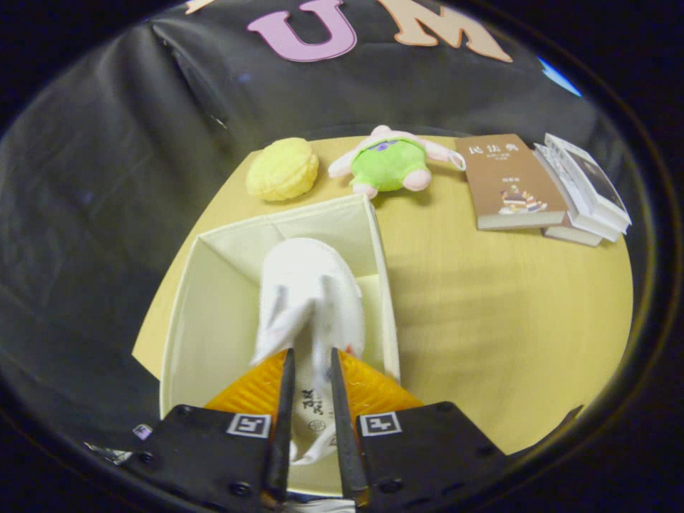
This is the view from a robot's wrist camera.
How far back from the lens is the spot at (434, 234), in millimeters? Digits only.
351
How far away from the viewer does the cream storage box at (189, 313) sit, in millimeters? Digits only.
178
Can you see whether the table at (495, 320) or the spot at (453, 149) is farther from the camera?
spot at (453, 149)
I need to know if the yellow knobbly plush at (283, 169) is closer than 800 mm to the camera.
Yes.
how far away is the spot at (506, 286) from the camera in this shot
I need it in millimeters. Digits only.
276
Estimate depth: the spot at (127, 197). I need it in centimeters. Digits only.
44.9
